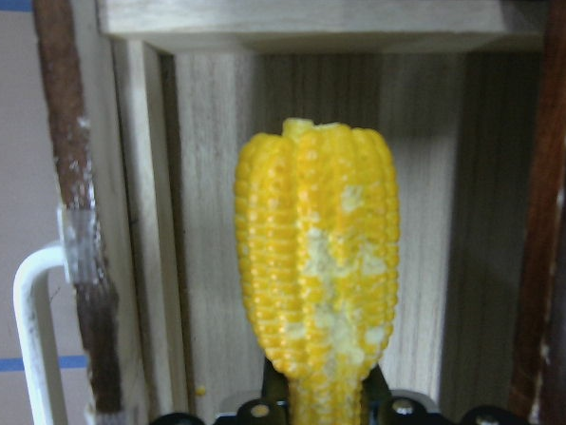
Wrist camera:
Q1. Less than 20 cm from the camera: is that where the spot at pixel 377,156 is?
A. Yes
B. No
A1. A

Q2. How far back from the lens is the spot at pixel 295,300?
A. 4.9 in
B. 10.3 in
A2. A

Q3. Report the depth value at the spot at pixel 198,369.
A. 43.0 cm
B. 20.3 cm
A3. B

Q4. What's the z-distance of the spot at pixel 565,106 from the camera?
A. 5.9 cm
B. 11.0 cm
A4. B

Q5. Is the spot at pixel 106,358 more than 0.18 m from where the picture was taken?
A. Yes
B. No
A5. B

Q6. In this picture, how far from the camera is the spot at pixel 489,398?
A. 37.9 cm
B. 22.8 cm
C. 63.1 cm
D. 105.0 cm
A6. B

